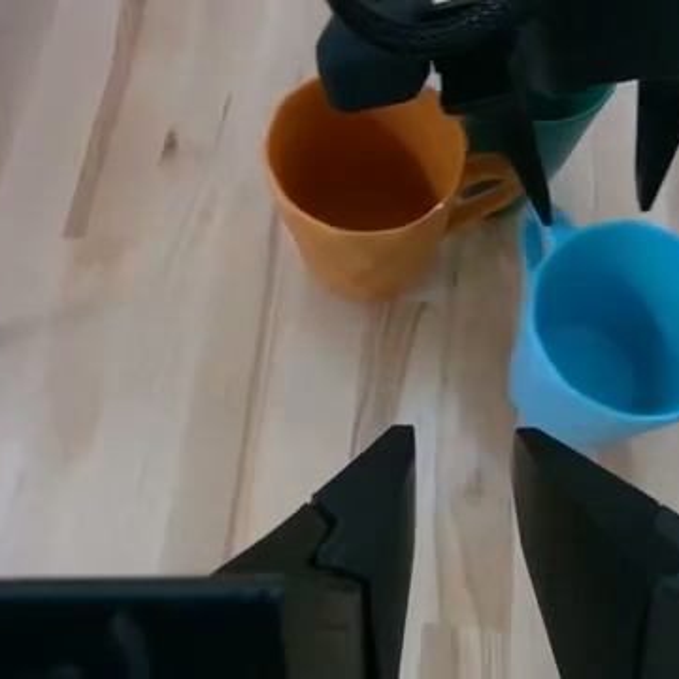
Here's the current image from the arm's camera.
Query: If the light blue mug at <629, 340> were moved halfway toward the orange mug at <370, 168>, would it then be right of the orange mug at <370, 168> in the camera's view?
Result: Yes
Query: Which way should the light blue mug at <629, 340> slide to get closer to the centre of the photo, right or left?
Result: Left
